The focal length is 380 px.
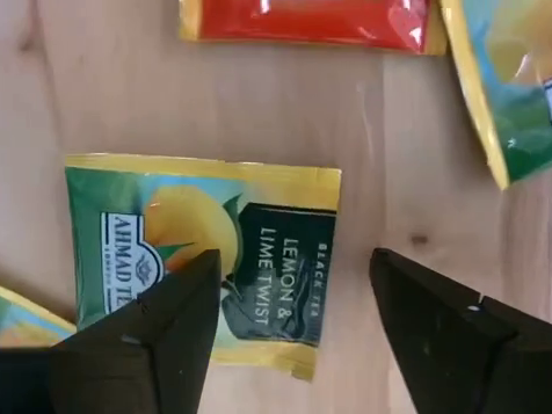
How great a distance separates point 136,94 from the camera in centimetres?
10.1

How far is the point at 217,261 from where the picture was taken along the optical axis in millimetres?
100

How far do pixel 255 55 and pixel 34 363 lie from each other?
83 millimetres

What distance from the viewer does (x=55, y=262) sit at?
117 millimetres

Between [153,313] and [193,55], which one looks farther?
[193,55]

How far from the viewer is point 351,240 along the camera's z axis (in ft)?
0.357

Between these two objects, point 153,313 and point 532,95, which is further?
point 532,95

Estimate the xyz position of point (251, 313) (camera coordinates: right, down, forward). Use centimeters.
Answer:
(-0.7, 3.1, 11.0)

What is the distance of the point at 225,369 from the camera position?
12.5cm

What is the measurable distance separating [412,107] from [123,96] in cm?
7.7

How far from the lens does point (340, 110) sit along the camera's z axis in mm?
99

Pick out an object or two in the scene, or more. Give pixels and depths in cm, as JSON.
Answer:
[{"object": "red sachet", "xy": [305, 20], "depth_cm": 9.0}, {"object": "green lemon-and-lime sachet", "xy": [247, 231], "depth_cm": 10.3}]

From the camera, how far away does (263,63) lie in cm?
9.7

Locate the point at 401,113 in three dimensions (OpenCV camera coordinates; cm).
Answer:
(3.3, -2.4, 9.8)

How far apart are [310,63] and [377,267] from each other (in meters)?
0.057

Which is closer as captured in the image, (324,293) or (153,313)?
(153,313)

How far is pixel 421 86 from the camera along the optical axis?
96 mm

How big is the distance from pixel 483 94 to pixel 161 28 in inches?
3.22
